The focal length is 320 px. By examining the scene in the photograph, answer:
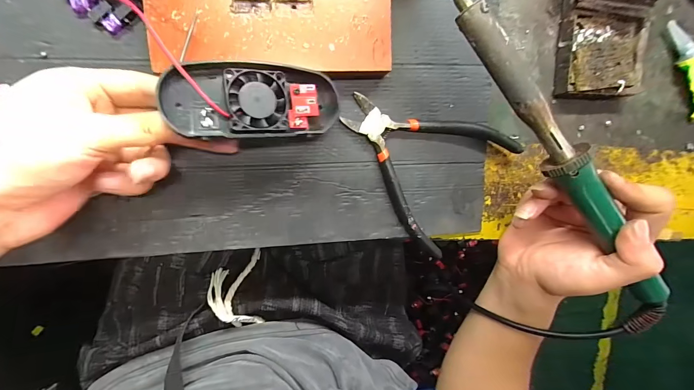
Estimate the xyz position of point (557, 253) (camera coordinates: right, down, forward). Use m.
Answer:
(0.163, 0.045, 0.248)

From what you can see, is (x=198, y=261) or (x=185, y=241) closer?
(x=185, y=241)

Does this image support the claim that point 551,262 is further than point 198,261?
No

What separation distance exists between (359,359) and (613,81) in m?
0.370

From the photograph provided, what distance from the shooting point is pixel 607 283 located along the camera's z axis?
0.218 meters

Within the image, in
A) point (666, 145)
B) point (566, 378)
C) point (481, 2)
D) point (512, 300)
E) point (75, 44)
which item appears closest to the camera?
point (481, 2)

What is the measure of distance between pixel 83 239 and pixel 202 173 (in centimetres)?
10.3

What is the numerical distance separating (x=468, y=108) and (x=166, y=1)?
243mm

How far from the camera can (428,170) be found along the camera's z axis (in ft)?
0.925

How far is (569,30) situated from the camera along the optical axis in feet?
0.898

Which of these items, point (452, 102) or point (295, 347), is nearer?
point (452, 102)

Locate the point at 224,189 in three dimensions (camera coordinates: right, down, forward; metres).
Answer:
(-0.099, -0.004, 0.260)

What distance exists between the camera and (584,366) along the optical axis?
1244mm

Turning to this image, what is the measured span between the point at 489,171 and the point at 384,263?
16.8cm

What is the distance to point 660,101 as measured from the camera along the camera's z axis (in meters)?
0.307

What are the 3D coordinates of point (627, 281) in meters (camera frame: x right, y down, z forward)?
(0.185, 0.057, 0.212)

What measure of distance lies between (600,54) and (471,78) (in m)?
0.111

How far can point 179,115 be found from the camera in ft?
0.672

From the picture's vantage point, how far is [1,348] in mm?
951

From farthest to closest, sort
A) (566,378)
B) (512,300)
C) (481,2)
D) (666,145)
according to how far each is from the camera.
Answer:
1. (566,378)
2. (666,145)
3. (512,300)
4. (481,2)

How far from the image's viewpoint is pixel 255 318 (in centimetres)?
36.2

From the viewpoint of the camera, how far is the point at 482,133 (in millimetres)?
279

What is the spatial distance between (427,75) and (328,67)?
0.289ft
